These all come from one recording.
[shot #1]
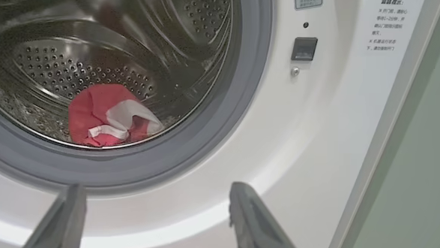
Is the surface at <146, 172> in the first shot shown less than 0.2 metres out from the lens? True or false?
false

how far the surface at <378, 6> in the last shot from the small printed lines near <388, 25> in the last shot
0.023 metres

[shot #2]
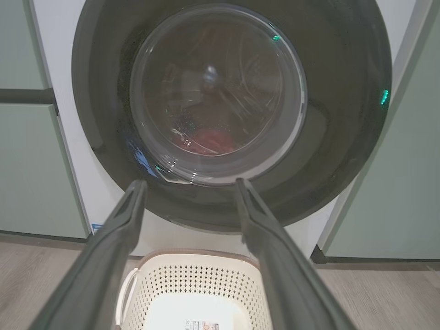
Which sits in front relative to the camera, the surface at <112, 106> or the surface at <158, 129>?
the surface at <112, 106>

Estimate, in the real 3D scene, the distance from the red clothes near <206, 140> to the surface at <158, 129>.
0.104 metres

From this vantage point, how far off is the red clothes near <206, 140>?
0.479 metres

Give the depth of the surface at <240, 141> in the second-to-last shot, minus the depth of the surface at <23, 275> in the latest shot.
-0.184 metres

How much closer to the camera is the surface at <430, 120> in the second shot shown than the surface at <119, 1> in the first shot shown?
0.185 metres

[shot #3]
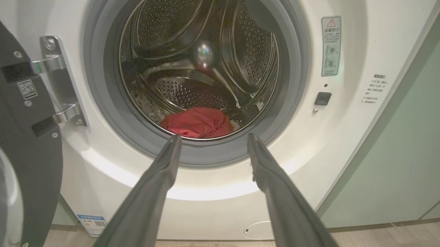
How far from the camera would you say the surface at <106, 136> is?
0.300 metres

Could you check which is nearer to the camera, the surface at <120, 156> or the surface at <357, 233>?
the surface at <120, 156>

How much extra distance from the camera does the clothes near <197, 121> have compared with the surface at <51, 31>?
0.290 metres

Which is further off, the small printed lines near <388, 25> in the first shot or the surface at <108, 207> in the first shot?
the surface at <108, 207> in the first shot

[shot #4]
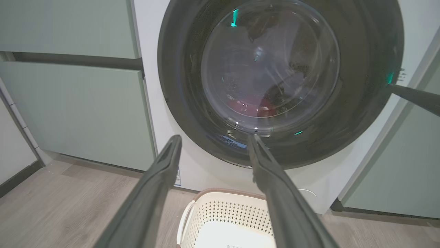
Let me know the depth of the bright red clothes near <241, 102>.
0.456 metres

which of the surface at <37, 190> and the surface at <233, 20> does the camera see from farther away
the surface at <37, 190>

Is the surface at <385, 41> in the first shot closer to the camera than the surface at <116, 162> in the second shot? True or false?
true

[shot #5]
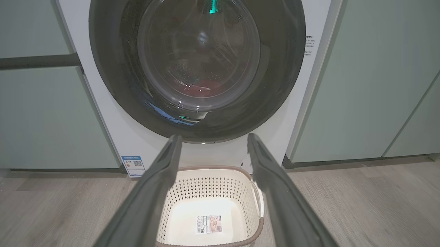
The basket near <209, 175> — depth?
0.574 metres

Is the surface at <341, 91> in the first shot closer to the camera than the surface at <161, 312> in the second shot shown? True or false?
true

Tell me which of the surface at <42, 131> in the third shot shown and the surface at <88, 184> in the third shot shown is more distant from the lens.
the surface at <88, 184> in the third shot shown

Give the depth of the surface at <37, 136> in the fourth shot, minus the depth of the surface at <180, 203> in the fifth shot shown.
0.114 metres

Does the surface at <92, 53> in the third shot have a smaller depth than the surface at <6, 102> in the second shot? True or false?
true

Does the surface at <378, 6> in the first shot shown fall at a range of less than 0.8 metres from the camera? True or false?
true

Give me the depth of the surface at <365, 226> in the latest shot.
0.532 metres

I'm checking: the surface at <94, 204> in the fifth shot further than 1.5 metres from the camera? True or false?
false

